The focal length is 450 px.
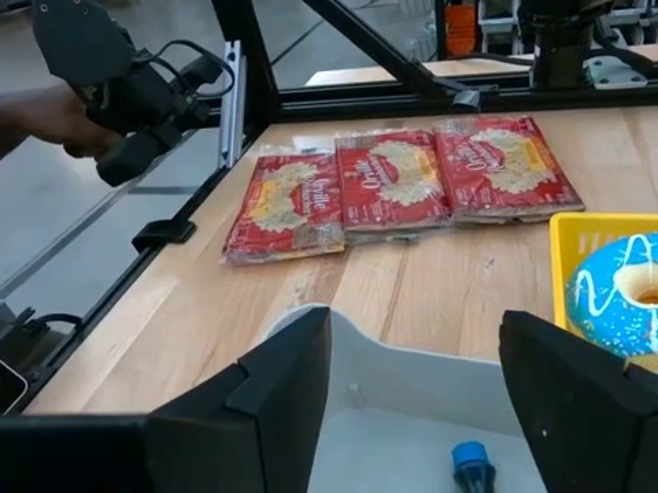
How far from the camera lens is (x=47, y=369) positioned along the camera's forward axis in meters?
0.330

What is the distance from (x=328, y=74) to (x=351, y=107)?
176 mm

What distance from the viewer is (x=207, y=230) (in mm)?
428

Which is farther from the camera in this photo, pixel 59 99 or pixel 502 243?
pixel 59 99

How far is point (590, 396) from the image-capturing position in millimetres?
65

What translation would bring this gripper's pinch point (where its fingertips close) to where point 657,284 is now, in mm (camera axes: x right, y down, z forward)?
(141, 0, 95)

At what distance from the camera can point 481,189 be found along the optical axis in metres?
0.353

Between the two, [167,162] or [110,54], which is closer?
[110,54]

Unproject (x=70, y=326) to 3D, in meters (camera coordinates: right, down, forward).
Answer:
(-0.198, 0.062, 0.359)

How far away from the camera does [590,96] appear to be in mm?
443

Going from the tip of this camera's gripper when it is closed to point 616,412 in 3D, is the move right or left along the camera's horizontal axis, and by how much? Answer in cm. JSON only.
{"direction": "right", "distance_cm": 2.0}

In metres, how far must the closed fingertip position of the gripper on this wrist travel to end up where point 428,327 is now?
0.184

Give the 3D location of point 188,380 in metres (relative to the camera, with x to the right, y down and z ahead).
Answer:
(-0.091, 0.087, 0.296)

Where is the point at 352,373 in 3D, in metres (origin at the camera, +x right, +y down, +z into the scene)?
(0.013, 0.066, 0.230)

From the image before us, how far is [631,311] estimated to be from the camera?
192mm

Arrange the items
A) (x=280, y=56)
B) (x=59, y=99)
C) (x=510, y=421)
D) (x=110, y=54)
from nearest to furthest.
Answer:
(x=510, y=421) < (x=110, y=54) < (x=59, y=99) < (x=280, y=56)

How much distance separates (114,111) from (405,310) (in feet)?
1.015

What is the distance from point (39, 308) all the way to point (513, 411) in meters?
1.955

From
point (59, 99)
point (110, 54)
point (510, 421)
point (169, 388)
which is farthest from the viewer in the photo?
point (59, 99)

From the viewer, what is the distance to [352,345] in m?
0.216

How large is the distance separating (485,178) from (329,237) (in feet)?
0.461

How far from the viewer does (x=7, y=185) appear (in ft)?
9.015

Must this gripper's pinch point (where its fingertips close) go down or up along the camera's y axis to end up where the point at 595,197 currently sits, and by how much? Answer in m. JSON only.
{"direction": "up", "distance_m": 0.059}

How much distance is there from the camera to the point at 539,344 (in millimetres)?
81

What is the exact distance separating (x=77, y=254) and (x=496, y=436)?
2.135 metres

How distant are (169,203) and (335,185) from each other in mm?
1925
